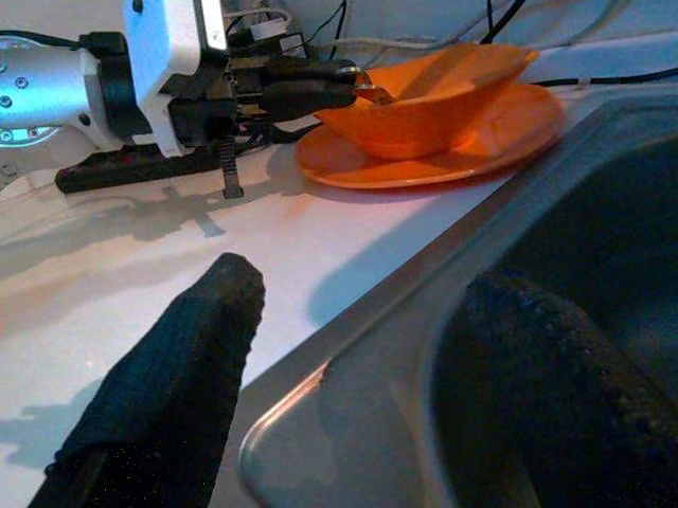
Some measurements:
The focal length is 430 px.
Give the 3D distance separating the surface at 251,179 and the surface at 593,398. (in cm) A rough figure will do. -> About 38cm.
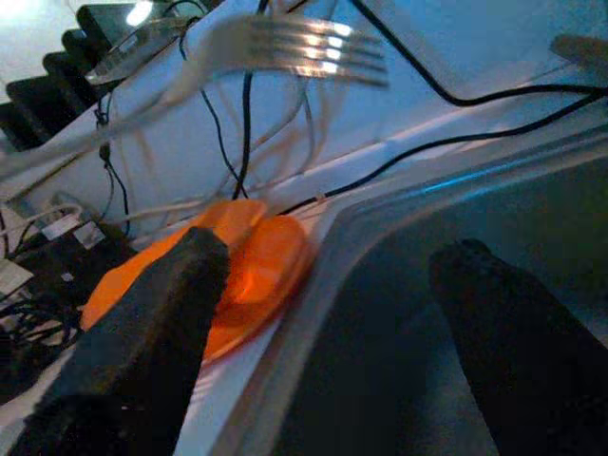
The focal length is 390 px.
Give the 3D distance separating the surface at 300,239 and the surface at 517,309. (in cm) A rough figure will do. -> About 28cm.
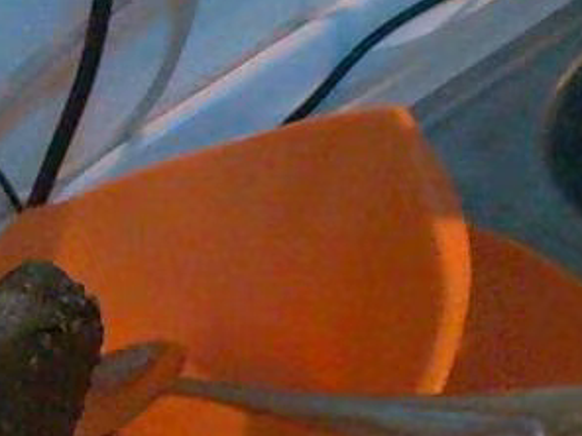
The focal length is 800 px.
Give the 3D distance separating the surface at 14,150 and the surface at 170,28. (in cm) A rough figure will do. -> About 9cm.
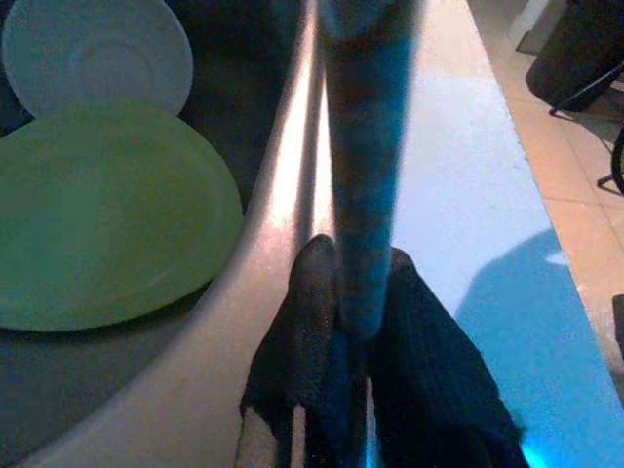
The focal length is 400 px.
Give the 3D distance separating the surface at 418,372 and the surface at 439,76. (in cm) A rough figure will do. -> About 21cm.
